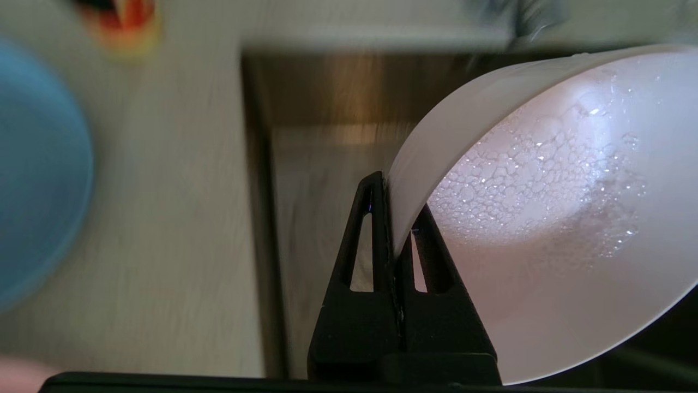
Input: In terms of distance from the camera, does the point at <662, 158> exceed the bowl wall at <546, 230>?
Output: Nope
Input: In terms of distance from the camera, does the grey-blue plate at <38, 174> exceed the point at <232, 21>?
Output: Nope
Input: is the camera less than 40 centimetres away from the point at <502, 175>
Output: Yep
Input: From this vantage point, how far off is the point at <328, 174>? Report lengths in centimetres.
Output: About 52.8 centimetres.
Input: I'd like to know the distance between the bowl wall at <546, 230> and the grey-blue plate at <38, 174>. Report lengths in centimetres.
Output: Just about 33.7 centimetres.
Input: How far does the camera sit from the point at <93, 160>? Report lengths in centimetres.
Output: That's 26.6 centimetres.
